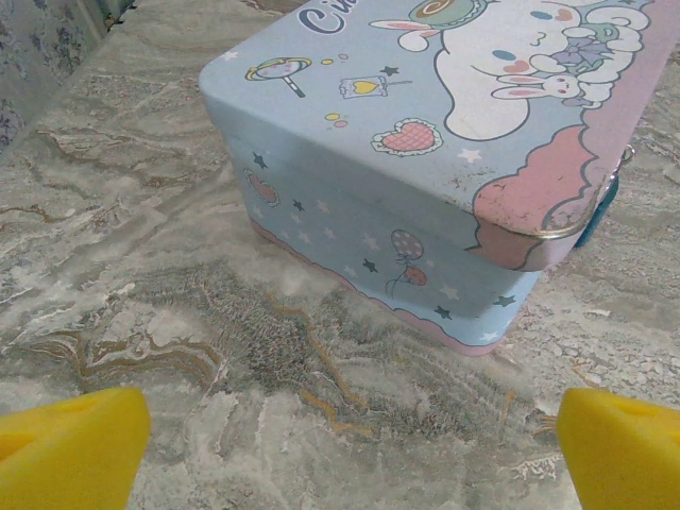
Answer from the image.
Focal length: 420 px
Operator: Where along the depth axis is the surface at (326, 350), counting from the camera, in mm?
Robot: 160 mm
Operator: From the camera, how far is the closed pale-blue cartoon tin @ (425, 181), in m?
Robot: 0.11 m
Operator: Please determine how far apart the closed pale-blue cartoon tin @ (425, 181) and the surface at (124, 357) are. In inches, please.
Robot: 5 in
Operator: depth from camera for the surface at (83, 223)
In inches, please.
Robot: 8 in
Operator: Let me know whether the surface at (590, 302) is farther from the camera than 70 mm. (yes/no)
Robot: yes
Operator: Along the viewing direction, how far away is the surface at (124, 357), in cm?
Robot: 16 cm
